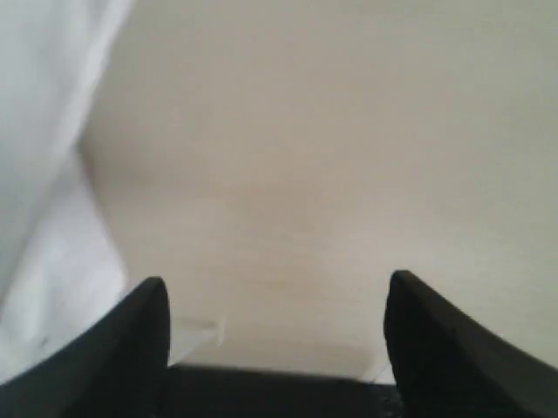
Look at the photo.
Prompt: The spot at (280, 120) or the spot at (445, 216), which one's closer? Tell me briefly.
Response: The spot at (280, 120), by the look of it.

Prompt: Compute the depth of the spot at (167, 232) in camera coordinates. I need it in centimeters. Tell me briefly.
Response: Close to 14.8 centimetres.

Prompt: between the spot at (323, 334) and the spot at (372, 129) which is further from camera
Answer in a sentence.
Response: The spot at (323, 334), it's more distant.

Prompt: Estimate how far from the lens the spot at (113, 392) is. I need it in centimeters. Tell me briefly.
Response: 7.1 centimetres or so.

Prompt: How far back from the lens is the spot at (175, 63)? I need it in centimeters. Tell me briefly.
Response: 10.6 centimetres from the camera.

Prompt: Determine the distance from the spot at (445, 216) to the spot at (280, 120). I need it in centimeters. Tell me briefly.
Response: 6.9 centimetres or so.

